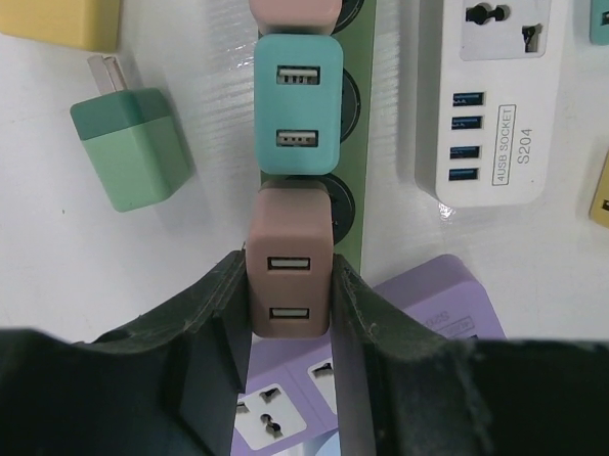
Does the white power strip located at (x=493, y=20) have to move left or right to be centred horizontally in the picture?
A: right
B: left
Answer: B
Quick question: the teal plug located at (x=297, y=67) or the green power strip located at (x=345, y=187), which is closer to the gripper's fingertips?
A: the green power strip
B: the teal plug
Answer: A
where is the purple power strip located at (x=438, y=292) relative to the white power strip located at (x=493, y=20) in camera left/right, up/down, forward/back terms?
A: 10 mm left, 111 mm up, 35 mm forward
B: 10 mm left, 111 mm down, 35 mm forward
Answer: B
